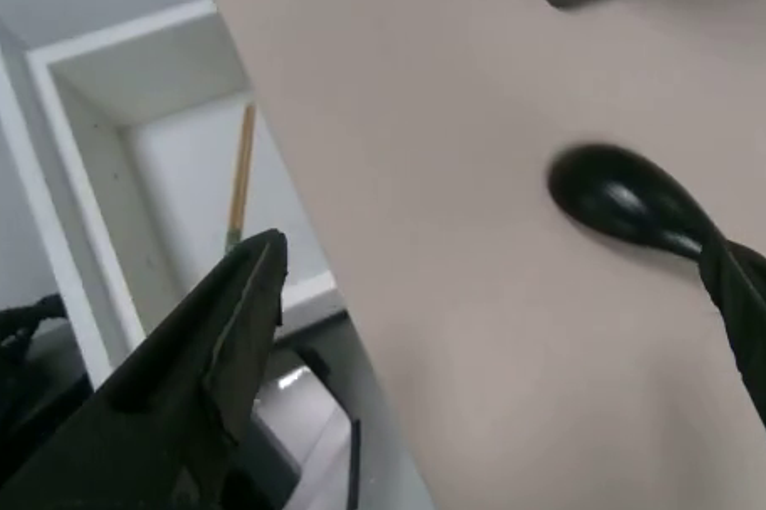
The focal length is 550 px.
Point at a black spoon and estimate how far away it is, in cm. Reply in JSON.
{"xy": [613, 190], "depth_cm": 24.1}
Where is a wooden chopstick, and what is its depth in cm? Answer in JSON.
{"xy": [236, 217], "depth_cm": 64.5}
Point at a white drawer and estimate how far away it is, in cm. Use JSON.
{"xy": [120, 99], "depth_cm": 60.7}
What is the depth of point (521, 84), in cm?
26.9
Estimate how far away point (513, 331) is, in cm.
24.1
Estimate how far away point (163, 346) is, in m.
0.09
